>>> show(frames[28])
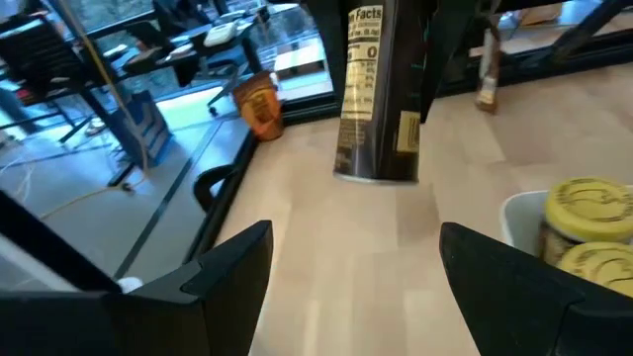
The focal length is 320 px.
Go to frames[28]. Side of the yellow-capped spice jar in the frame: right.
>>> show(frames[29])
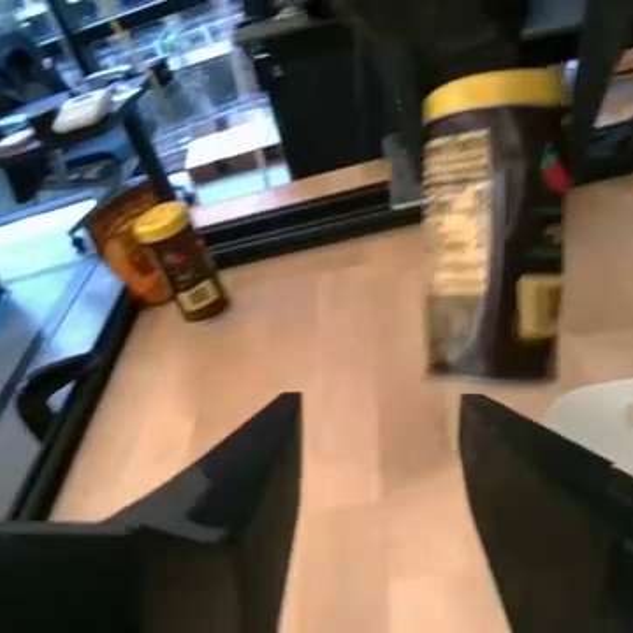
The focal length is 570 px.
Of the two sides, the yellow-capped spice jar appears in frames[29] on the left.
